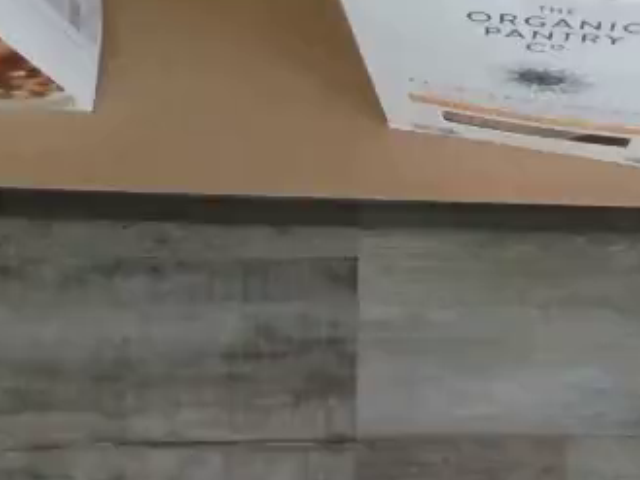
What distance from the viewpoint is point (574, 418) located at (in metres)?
0.528

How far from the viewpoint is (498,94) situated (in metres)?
0.389

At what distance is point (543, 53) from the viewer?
337mm

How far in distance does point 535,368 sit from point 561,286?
40mm

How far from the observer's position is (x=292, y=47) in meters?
0.493

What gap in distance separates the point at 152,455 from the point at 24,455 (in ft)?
0.196

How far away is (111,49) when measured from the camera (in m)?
0.502

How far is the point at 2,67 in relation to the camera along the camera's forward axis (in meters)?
0.435

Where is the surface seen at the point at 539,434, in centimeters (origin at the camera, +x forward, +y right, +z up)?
(52.9, 10.1, -8.9)

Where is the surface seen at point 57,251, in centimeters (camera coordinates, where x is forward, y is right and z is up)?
(57.3, -12.3, -0.6)

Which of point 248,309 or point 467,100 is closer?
point 467,100

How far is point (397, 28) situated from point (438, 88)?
6.4cm

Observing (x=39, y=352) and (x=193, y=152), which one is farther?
(x=39, y=352)

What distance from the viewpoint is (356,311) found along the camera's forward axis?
550 millimetres

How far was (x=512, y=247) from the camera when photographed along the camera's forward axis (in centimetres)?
54.5

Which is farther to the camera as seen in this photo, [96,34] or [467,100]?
[96,34]

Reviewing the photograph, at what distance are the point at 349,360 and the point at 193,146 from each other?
0.126 m

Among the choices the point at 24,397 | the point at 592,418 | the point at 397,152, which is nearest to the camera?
the point at 397,152

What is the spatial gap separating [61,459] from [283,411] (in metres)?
0.105

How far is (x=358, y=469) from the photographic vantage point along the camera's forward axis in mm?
539

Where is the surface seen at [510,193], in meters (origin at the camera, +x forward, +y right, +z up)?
(0.476, 0.078, 0.019)

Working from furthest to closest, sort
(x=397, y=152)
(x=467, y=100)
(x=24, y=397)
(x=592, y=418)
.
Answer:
1. (x=24, y=397)
2. (x=592, y=418)
3. (x=397, y=152)
4. (x=467, y=100)

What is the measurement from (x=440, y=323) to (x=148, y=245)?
14.3 centimetres
